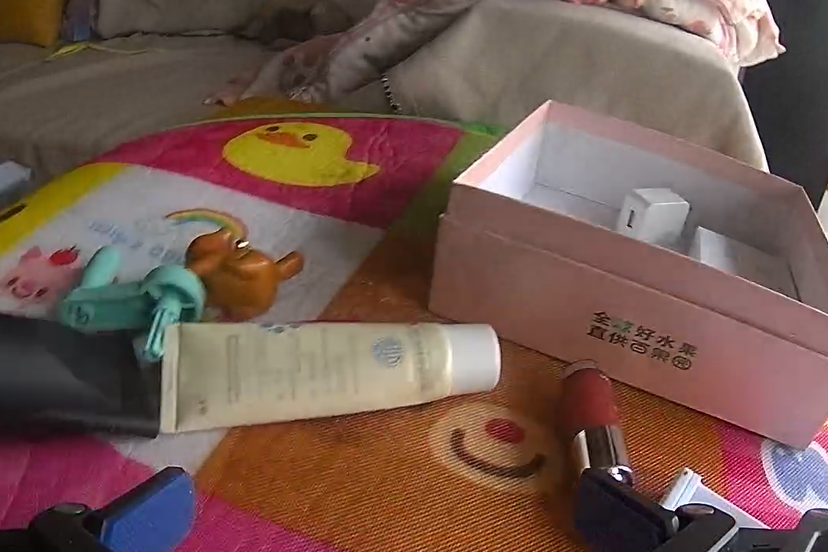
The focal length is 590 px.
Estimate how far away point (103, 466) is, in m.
0.20
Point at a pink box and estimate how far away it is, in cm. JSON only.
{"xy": [530, 259], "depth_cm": 24.2}
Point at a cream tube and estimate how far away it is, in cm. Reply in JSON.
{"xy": [225, 375], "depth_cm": 21.7}
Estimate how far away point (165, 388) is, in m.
0.22
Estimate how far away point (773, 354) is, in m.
0.21
